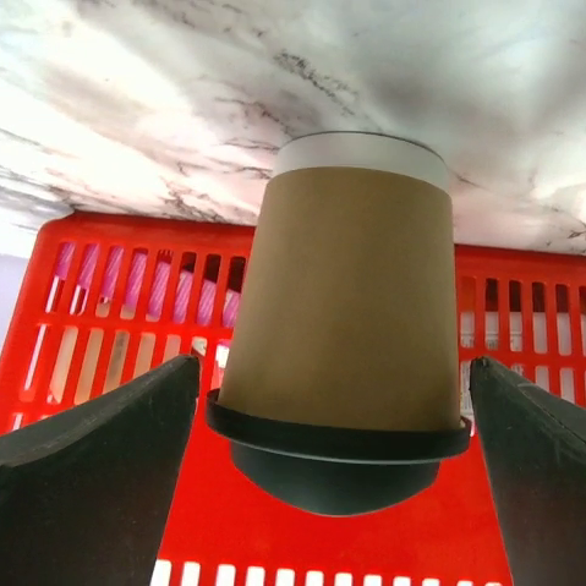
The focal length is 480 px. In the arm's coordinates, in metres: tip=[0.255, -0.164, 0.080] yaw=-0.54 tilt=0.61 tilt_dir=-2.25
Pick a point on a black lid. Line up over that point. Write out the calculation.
Black lid: pixel (324, 470)
Spot straight below the gripper: (354, 145)
Gap right in the picture: about 0.001 m
Gap up in the picture: about 0.014 m, ignoring height (the point only appears below the landing spot because of the viewpoint)
Picture right, in the arm's axes = (cos(yaw), sin(yaw)) = (cos(-0.54), sin(-0.54)) = (0.858, -0.514)
Picture up, in the arm's axes = (-sin(yaw), cos(yaw)) = (0.514, 0.858)
Move = gap right * picture right + gap up * picture up = 0.001 * (0.858, -0.514) + 0.014 * (0.514, 0.858) = (0.008, 0.011) m
Goal = tip + move = (0.255, -0.164) + (0.008, 0.011) = (0.263, -0.153) m
Distance to move = sqrt(0.008^2 + 0.011^2) = 0.014 m
Lined up before the move (within 0.02 m)? 0.014 < 0.02, so yes
